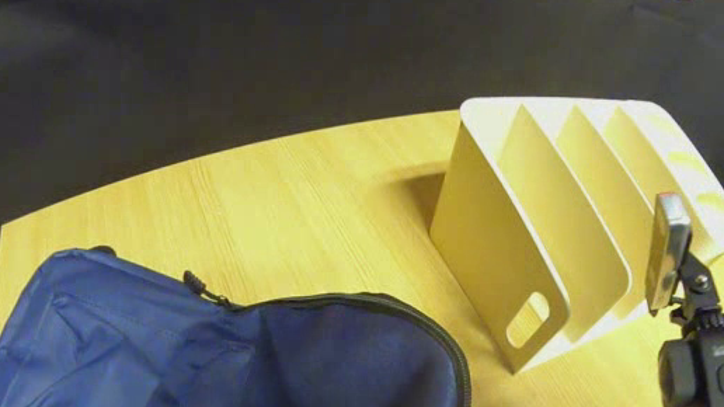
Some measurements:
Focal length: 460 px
1. Now find how far the surface at (453,208) is from the wooden table @ (319,209).
A. 173 millimetres
B. 76 millimetres
C. 262 millimetres
D. 115 millimetres
A.
2. Now find how far the surface at (100,375) is from the surface at (588,149).
A. 59 millimetres
B. 263 millimetres
C. 555 millimetres
D. 125 millimetres
C.
3. Now find how far the surface at (183,13) is from the surface at (536,185).
A. 254 millimetres
B. 424 millimetres
B.
4. Now find how far the surface at (62,45) is from the surface at (45,97).
A. 141 millimetres
B. 74 millimetres
B.
5. quick q: the wooden table @ (319,209) farther from cam than the surface at (62,45)?
A. No
B. Yes
B.
6. Estimate the distance between the camera and the surface at (536,185).
A. 258 millimetres
B. 788 millimetres
C. 451 millimetres
C.
